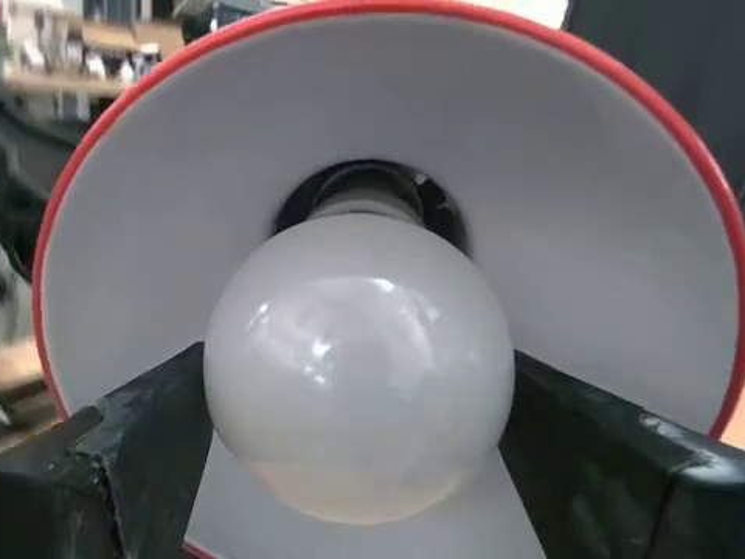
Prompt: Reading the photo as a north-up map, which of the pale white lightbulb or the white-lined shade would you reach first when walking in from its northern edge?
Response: The white-lined shade

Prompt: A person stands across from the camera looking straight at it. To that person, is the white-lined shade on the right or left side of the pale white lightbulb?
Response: Left

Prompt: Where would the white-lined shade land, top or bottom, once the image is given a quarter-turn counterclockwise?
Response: Top

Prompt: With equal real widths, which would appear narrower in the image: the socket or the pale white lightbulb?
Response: The socket

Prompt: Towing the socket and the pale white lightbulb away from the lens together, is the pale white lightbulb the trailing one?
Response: Yes

